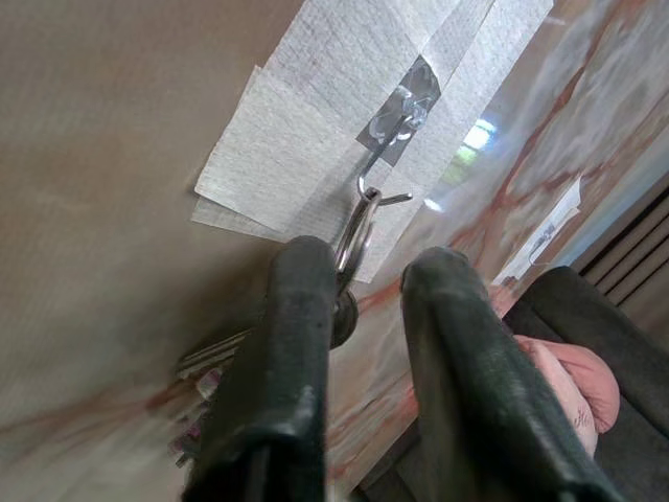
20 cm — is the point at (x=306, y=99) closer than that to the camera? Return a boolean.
True

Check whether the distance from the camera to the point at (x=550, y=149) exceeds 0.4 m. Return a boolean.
False

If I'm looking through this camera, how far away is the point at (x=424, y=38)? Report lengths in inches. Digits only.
3.7

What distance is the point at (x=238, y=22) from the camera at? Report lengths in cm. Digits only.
6.6

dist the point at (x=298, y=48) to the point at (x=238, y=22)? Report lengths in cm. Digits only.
1.3

